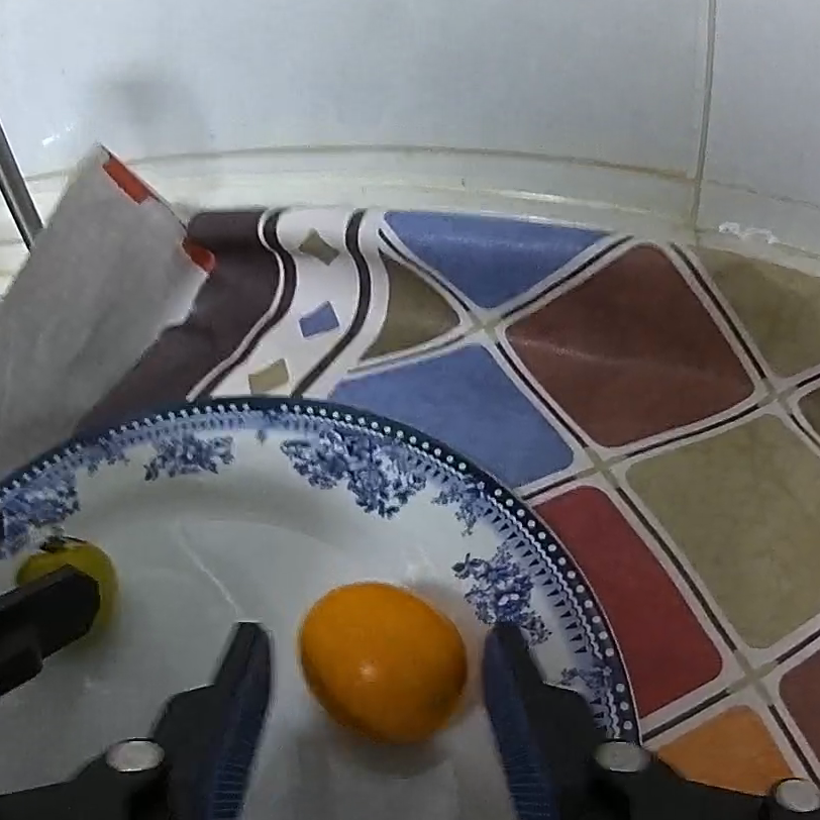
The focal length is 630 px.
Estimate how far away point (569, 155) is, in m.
0.190
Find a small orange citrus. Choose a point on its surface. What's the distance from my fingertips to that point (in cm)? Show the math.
Where the fingertips would meet: at (381, 643), depth: about 12.9 cm
Small orange citrus: at (381, 657), depth: about 11.2 cm
Ahead = object depth - fingertip depth = 11.2 - 12.9 = -1.7 cm
Right of the fingertips: about 0.0 cm
Down from the fingertips: about -0.2 cm
Straight-line distance = sqrt(ahead^2 + right^2 + down^2) = sqrt((-1.7)^2 + 0.0^2 + (-0.2)^2) = 1.7 cm
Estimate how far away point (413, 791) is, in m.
0.118
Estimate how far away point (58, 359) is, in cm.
20.4
